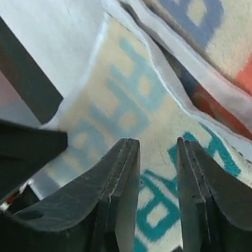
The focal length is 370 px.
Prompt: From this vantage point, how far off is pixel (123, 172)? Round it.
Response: It's roughly 11 cm from the lens.

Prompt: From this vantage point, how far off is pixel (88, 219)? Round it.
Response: It's roughly 7 cm from the lens.

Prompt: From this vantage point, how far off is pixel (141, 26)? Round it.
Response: It's roughly 21 cm from the lens.

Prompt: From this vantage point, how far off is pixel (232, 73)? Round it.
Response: It's roughly 18 cm from the lens.

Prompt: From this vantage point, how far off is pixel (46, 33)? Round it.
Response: It's roughly 34 cm from the lens.

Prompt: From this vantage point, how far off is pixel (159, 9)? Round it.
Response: It's roughly 19 cm from the lens.

